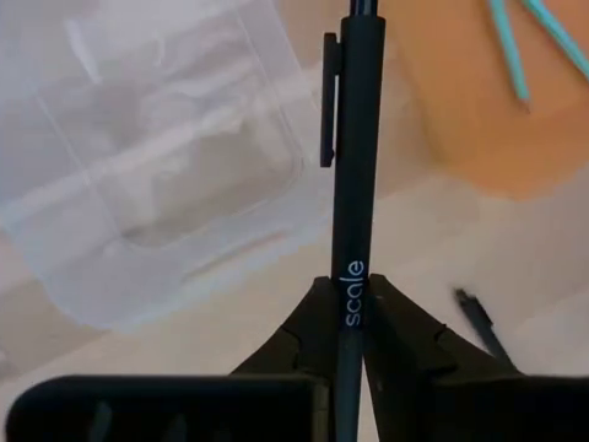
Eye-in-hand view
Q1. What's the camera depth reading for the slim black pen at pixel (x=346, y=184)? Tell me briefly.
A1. About 95 mm.

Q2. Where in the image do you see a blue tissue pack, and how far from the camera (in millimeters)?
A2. I can't spot any blue tissue pack.

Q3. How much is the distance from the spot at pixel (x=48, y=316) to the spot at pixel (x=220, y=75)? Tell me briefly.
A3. 178 mm or so.

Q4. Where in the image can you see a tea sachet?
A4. There isn't a tea sachet in this view.

